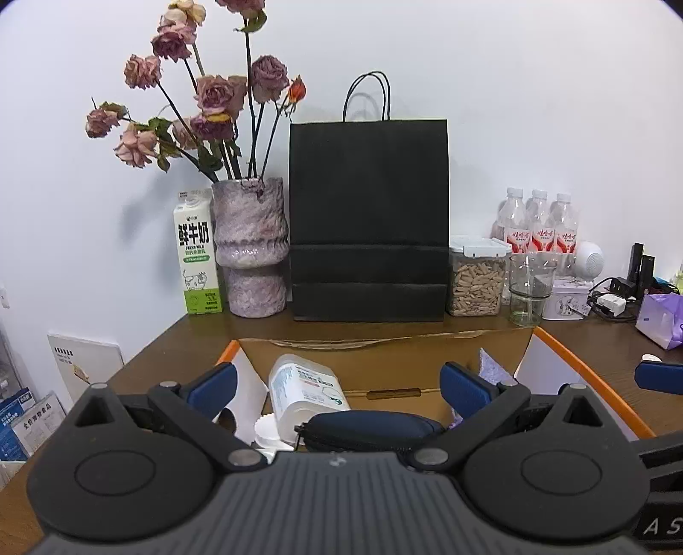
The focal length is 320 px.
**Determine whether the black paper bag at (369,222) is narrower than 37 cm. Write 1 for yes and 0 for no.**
1

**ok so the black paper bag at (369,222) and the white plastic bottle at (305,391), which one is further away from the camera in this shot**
black paper bag

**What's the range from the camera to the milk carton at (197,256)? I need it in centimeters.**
56.0

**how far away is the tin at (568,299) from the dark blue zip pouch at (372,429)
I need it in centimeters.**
52.2

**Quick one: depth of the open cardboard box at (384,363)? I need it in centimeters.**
32.9

